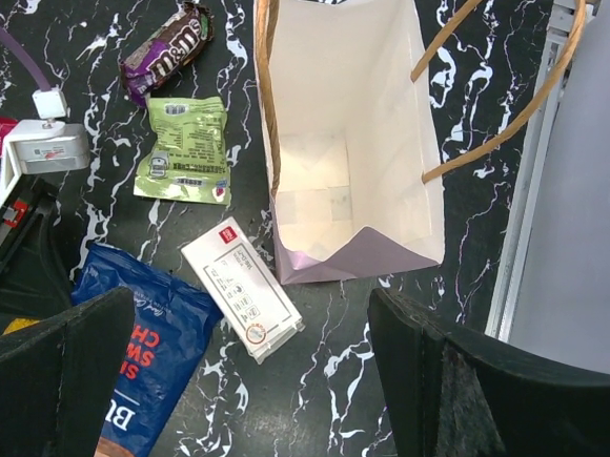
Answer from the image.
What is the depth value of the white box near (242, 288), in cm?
Somewhere near 36.1 centimetres.
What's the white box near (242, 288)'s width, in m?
roughly 0.054 metres
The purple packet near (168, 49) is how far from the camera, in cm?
Depth: 38.0 centimetres.
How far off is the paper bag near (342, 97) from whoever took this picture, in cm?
Depth: 32.5 centimetres.
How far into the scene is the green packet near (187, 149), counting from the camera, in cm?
38.7 centimetres.
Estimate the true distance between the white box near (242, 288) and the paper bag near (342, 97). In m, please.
Approximately 0.178 metres.
